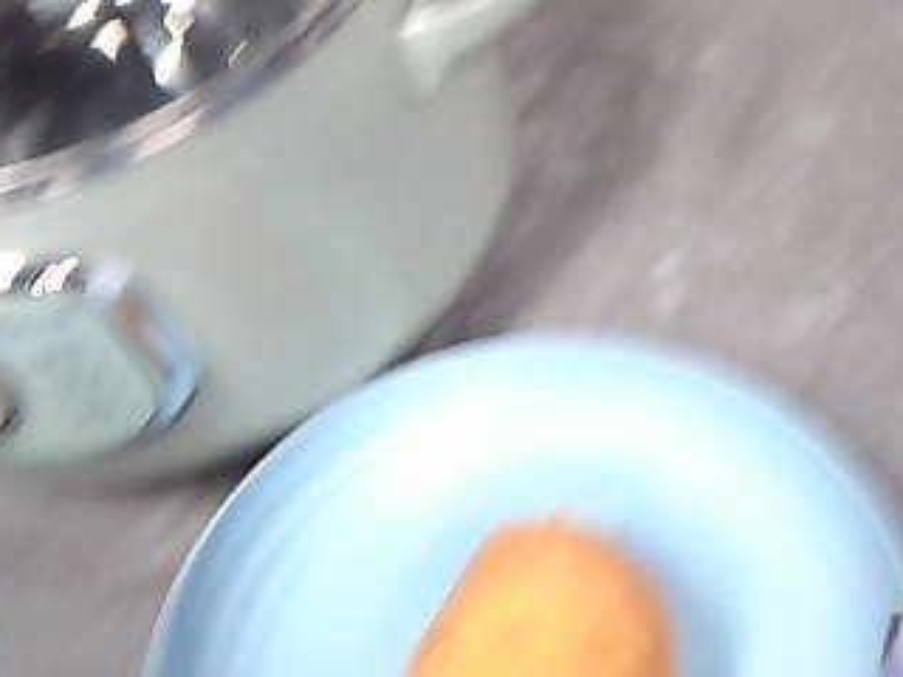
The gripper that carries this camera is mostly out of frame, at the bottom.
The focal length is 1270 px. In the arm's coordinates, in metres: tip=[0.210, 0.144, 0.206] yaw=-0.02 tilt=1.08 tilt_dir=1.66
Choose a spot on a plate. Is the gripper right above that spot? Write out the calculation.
Plate: at (780, 554)
Going straight down, the gripper lands: below the image
Error right in the image ≈ 0.058 m
Error up in the image ≈ 0.123 m
Image right, in the arm's axes = (cos(yaw), sin(yaw)) = (cos(-0.02), sin(-0.02)) = (1.000, -0.020)
Image up, in the arm's axes = (-sin(yaw), cos(yaw)) = (0.020, 1.000)
Move = error right × image right + error up × image up = 0.058 × (1.000, -0.020) + 0.123 × (0.020, 1.000) = (0.060, 0.122) m
Goal = tip + move = (0.210, 0.144) + (0.060, 0.122) = (0.270, 0.266) m
Distance to move = √(0.060² + 0.122²) = 0.136 m
Lined up (within 0.02 m)? 0.136 ≥ 0.02, so no
